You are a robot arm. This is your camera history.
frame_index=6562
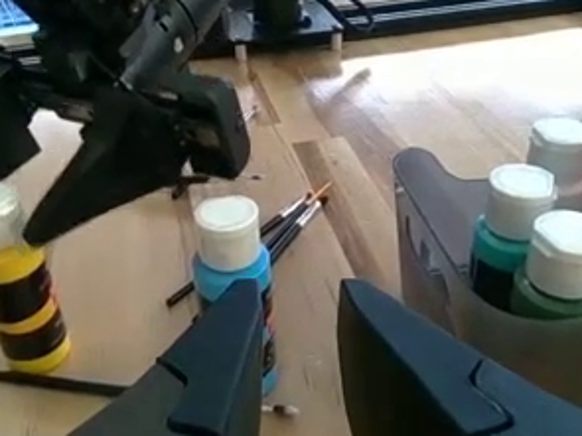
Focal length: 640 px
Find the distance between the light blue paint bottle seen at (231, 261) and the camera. 26.3 cm
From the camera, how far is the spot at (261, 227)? 42.4 cm
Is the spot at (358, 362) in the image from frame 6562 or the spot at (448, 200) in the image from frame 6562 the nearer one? The spot at (358, 362) in the image from frame 6562
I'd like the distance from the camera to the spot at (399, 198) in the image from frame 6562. 33.6 cm
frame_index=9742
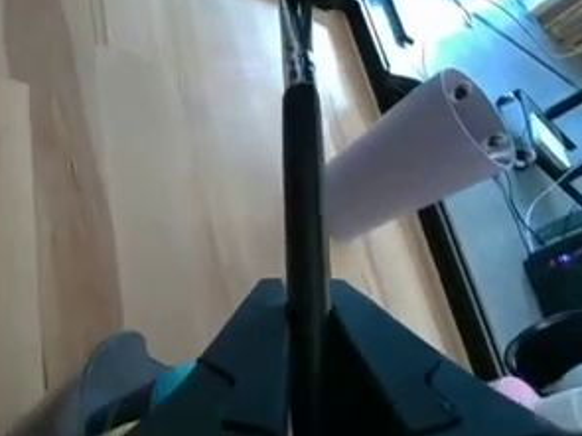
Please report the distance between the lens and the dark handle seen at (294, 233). 9.6 cm
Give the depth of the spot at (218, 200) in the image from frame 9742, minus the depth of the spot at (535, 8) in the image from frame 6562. -36.4 cm
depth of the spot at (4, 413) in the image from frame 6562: 30.4 cm
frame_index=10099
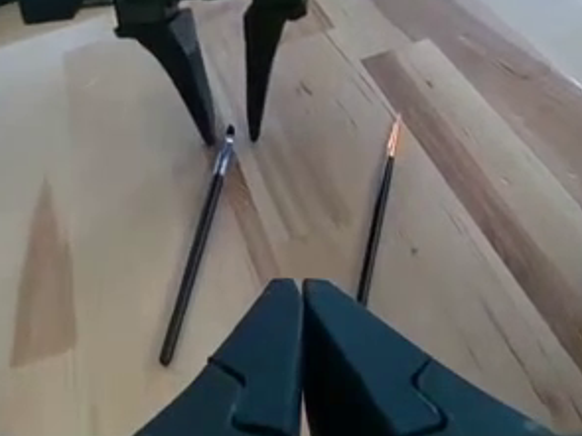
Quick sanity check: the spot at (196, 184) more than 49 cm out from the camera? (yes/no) No
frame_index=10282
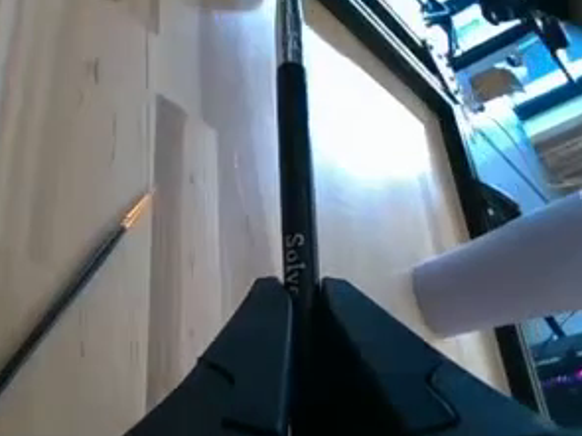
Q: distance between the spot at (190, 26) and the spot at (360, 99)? 21.5 cm
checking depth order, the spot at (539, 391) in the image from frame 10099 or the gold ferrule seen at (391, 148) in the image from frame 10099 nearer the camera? The spot at (539, 391) in the image from frame 10099
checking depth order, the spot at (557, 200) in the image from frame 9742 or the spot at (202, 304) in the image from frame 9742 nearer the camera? The spot at (202, 304) in the image from frame 9742
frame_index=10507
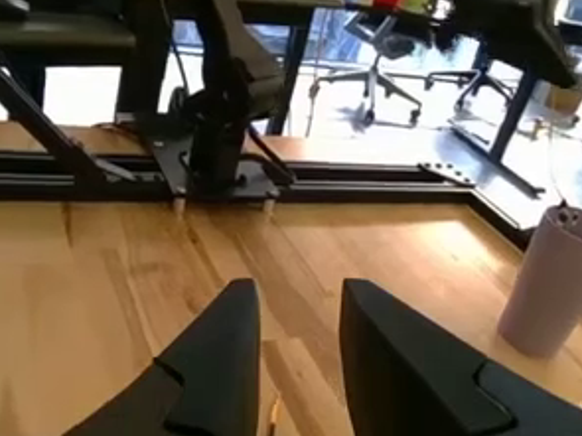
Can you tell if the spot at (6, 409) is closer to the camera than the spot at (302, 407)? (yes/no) Yes
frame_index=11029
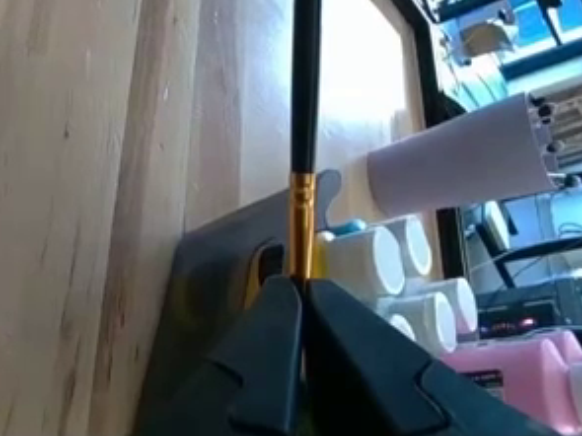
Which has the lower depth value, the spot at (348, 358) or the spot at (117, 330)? The spot at (348, 358)
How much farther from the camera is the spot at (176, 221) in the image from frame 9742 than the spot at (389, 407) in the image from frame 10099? 30.2 cm
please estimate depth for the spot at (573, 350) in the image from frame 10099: 24.1 cm
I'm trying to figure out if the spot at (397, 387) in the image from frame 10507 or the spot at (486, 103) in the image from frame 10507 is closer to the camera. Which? The spot at (397, 387) in the image from frame 10507
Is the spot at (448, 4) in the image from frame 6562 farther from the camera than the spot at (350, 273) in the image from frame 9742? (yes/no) Yes
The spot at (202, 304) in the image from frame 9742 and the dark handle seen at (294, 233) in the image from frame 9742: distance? 26.5 cm
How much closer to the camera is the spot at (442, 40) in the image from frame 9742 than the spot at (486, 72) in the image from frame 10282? 77.2 cm
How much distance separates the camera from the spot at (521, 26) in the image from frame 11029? 409.2 cm
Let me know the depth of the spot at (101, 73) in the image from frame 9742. 37.6 cm
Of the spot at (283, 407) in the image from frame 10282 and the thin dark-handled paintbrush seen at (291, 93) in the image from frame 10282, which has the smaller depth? The spot at (283, 407) in the image from frame 10282
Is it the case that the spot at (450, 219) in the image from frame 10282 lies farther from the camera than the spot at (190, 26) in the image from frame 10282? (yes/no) Yes
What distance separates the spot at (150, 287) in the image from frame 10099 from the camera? 28.9 cm
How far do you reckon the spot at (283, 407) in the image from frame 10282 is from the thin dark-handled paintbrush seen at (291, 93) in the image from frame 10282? 7.0 cm
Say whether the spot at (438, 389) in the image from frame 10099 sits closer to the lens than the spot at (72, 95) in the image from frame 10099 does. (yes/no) Yes
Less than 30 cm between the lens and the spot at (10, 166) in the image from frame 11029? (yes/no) Yes
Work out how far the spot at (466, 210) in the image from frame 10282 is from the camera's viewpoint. 65.2 cm
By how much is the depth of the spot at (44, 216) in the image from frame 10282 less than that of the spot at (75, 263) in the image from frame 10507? 32.8 cm
